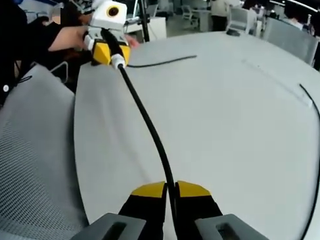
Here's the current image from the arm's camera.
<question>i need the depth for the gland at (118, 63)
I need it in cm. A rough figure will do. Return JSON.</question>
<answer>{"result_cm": 18}</answer>
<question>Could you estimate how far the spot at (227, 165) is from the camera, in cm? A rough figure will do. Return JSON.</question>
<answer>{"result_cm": 19}</answer>
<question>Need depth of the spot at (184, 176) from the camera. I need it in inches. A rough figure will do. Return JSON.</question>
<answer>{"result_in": 7}</answer>
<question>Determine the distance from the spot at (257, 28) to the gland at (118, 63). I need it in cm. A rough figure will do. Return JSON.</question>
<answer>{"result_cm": 382}</answer>
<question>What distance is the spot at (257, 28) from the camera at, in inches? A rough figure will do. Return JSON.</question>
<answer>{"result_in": 87}</answer>
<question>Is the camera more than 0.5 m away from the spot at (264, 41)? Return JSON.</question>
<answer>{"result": true}</answer>
